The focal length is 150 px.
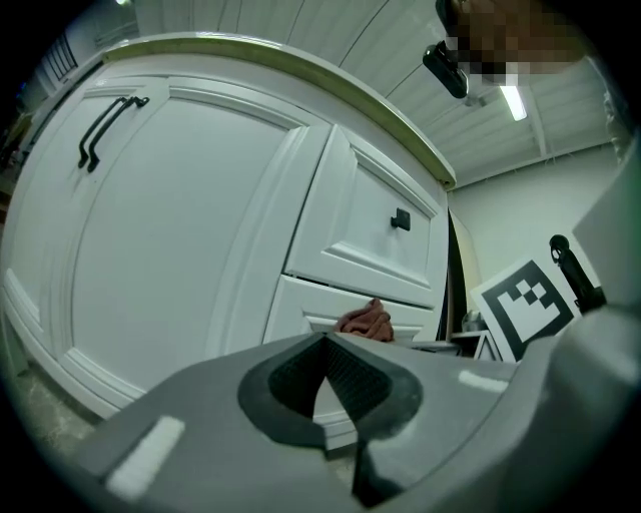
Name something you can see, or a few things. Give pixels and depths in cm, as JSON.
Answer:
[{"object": "cabinet", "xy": [181, 229], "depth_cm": 10.9}, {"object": "cloth", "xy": [366, 321], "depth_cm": 14.9}]

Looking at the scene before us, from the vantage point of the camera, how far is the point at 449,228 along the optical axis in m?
1.479

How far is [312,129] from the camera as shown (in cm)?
16.8

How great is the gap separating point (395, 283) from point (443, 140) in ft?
9.057

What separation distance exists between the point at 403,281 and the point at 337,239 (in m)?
0.126

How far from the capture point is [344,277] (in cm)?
16.7

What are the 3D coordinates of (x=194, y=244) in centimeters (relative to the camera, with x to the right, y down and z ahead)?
(-11.6, -1.1, 11.4)

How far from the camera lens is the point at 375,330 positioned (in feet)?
0.444

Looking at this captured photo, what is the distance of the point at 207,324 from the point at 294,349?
0.305 feet

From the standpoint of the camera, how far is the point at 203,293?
0.373 ft

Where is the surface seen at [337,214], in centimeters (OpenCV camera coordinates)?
(1.8, -4.9, 17.0)

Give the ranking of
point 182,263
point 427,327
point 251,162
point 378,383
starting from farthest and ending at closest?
1. point 427,327
2. point 251,162
3. point 182,263
4. point 378,383

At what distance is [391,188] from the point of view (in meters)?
0.221

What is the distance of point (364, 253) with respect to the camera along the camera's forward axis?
0.606 feet

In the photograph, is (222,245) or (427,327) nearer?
(222,245)

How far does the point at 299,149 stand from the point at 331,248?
4.97 inches

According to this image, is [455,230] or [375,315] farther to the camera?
[455,230]

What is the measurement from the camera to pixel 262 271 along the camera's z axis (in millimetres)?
134
